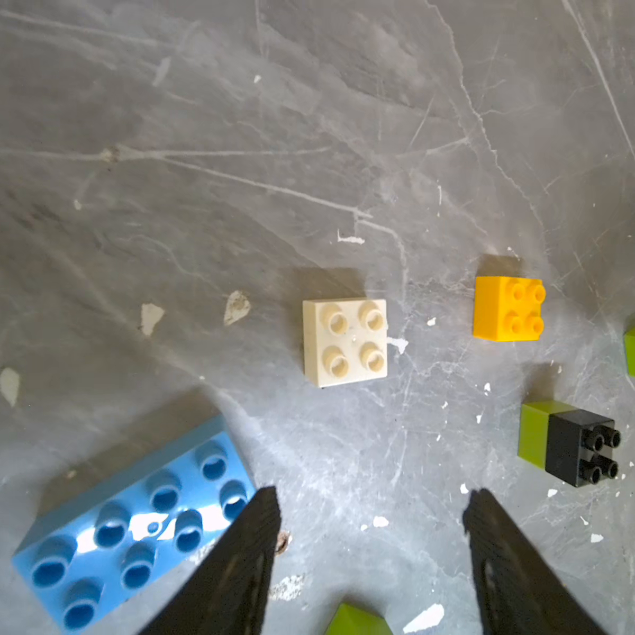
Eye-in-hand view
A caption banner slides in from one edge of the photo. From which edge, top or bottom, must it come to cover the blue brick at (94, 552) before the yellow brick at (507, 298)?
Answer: bottom
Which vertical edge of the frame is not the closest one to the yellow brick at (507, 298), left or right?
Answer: left
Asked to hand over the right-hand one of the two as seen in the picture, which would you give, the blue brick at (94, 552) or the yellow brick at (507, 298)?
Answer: the yellow brick
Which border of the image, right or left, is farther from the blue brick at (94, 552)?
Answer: right
